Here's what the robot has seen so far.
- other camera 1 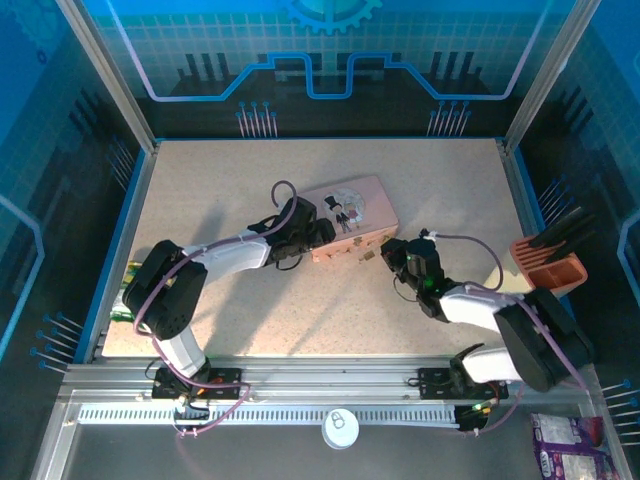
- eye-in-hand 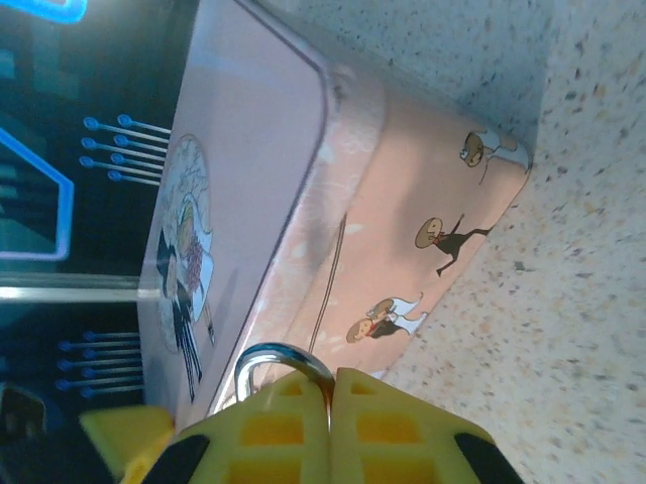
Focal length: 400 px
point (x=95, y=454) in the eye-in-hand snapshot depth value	16.7 cm.
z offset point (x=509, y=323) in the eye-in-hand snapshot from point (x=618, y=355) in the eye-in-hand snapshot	2.9 cm.
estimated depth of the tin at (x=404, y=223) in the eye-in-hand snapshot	12.4 cm.
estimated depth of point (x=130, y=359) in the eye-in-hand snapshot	79.5 cm.
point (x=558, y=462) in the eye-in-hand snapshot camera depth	12.4 cm.
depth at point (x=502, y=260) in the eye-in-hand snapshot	14.5 cm.
